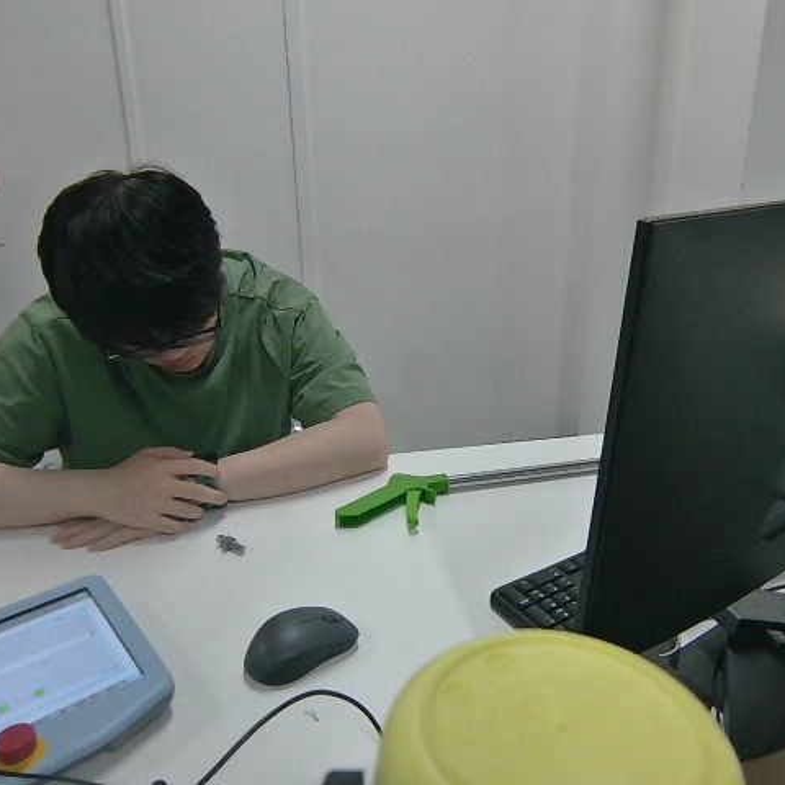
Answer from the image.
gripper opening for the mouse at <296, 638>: 0.061 m
